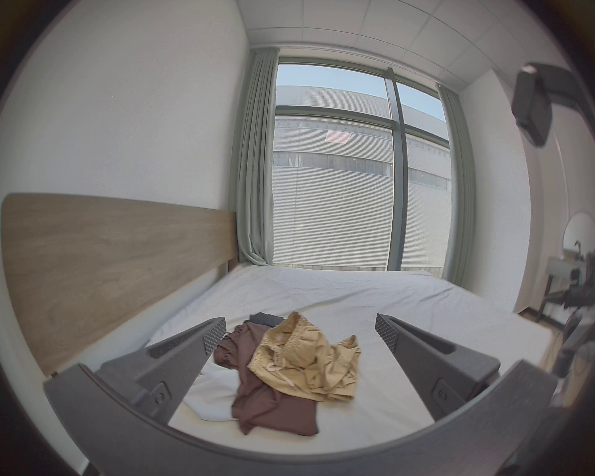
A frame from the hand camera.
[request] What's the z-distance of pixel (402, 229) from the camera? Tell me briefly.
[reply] Pixel (402, 229) appears at a camera distance of 1.47 m.
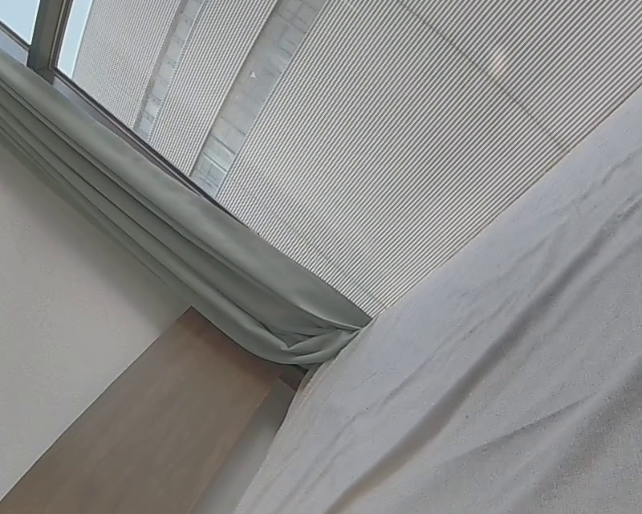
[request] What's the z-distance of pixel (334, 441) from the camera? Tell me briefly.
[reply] Pixel (334, 441) appears at a camera distance of 0.76 m.
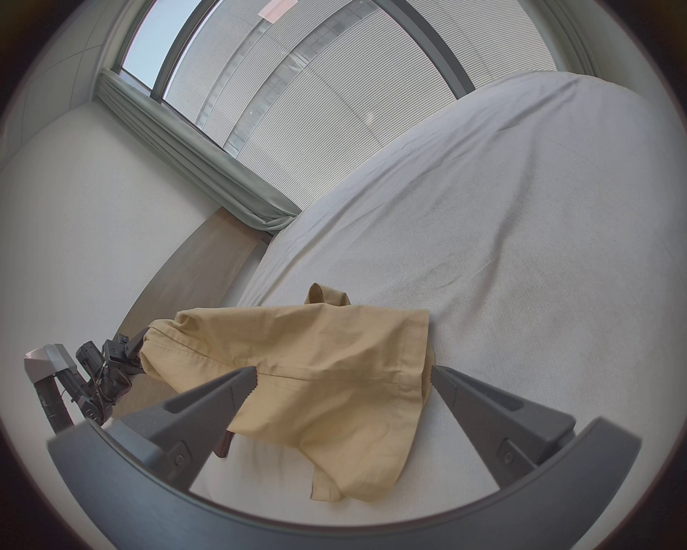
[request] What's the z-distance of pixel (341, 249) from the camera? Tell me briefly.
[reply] Pixel (341, 249) appears at a camera distance of 0.44 m.
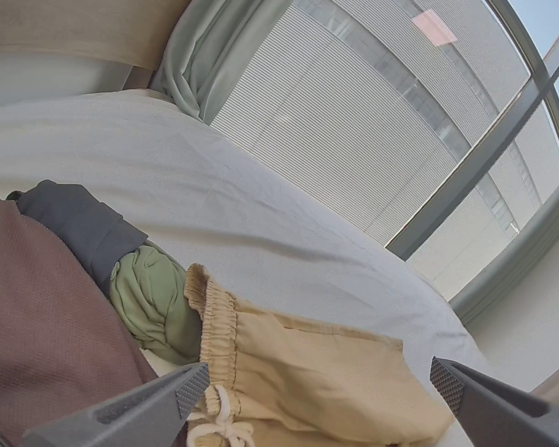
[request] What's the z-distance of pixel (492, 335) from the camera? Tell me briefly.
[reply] Pixel (492, 335) appears at a camera distance of 1.29 m.
